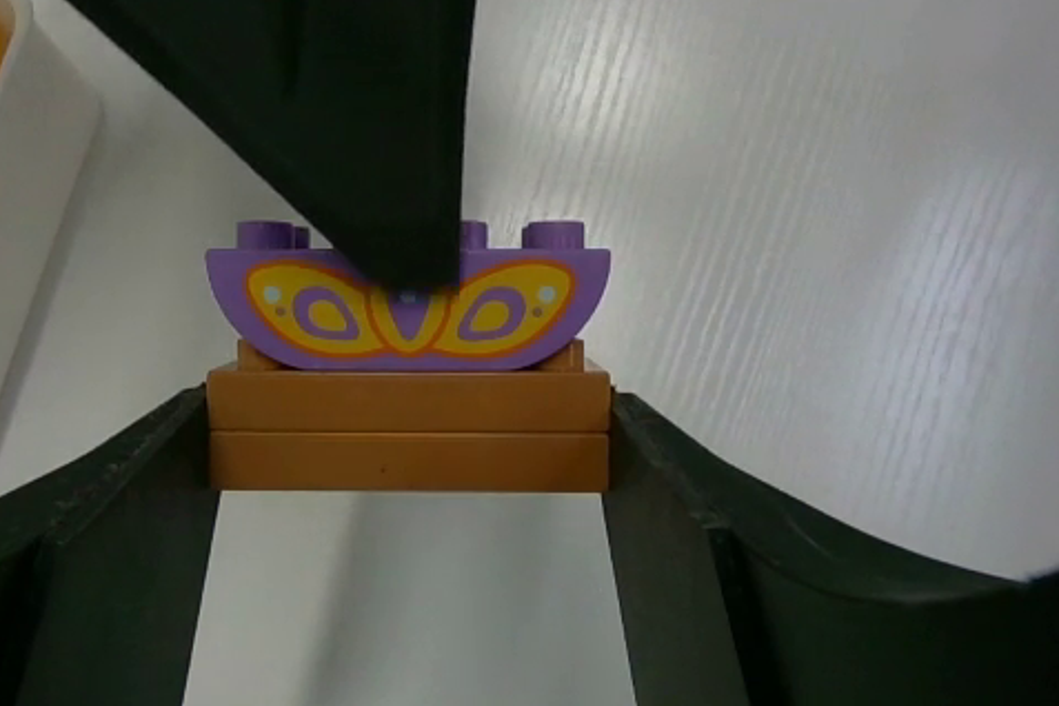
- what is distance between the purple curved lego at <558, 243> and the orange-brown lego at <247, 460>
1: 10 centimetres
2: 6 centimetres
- 2: 6 centimetres
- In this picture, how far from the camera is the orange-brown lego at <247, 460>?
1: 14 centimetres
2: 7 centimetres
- 1: 14 centimetres
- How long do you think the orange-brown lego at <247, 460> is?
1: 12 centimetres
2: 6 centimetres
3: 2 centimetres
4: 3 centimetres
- 2: 6 centimetres
